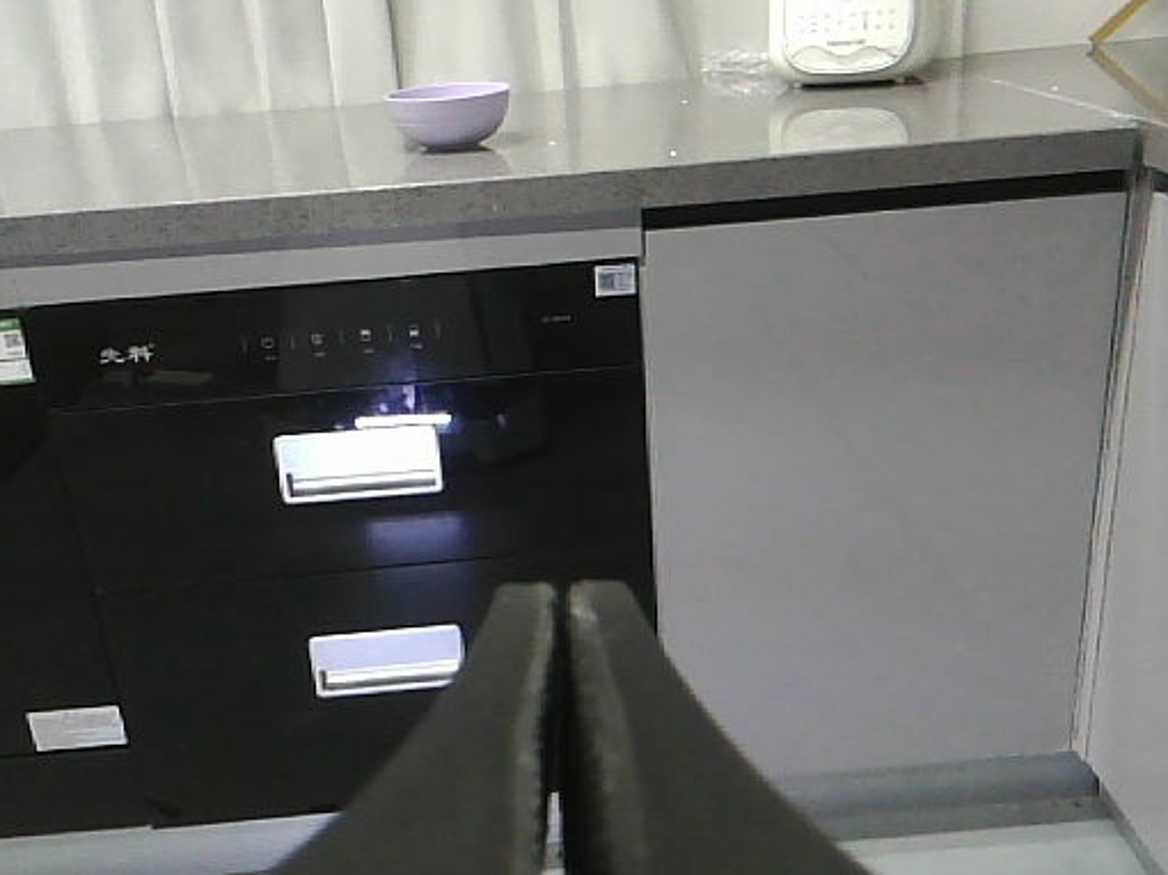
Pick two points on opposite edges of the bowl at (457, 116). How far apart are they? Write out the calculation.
Physical size ≈ 11.2 cm
Endpoints: (392, 116), (502, 116)
Size in pixels = 502 - 392 = 110 px
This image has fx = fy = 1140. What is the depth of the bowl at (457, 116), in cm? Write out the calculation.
Distance from the camera = focal length × physical size / size in pixels = 1140 × 11.2 / 110 = 116.1 cm
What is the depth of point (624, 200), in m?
1.042
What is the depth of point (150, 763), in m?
1.280
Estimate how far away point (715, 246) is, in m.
1.075
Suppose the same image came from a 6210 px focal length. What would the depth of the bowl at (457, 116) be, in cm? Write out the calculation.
Distance from the camera = focal length × physical size / size in pixels = 6210 × 11.2 / 110 = 632.3 cm
